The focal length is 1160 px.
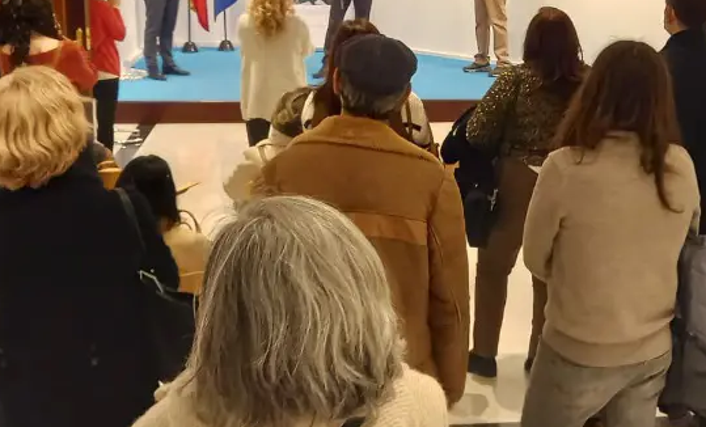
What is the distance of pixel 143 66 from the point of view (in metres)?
14.0

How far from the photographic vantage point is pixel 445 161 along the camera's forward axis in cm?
453

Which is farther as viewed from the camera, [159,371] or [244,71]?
[244,71]

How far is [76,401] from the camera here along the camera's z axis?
2.73 meters

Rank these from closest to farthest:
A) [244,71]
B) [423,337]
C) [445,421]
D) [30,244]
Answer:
[445,421]
[30,244]
[423,337]
[244,71]

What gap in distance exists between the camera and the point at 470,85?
12.9 meters

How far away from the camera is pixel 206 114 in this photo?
11.5m

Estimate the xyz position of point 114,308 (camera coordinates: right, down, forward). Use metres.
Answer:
(-0.53, 0.22, 2.71)

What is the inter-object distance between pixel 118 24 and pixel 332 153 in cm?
648

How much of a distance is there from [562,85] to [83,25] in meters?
5.15

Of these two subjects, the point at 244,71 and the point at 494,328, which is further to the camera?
the point at 244,71

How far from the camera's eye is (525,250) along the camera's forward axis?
10.1 ft

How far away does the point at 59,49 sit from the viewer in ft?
20.7

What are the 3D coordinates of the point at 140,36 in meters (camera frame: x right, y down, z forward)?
(-2.56, -2.16, 14.67)

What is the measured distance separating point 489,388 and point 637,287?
2.36 meters

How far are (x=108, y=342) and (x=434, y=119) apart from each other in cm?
928

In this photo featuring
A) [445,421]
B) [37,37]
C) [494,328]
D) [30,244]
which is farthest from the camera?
[37,37]

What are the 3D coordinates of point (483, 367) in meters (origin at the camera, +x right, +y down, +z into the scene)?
(0.61, 0.72, 5.37)

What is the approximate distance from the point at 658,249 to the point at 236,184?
2038 mm

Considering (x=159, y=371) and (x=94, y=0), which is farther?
(x=94, y=0)

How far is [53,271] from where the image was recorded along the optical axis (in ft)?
8.72

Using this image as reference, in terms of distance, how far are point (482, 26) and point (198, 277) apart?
403 inches

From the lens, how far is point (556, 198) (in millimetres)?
2978
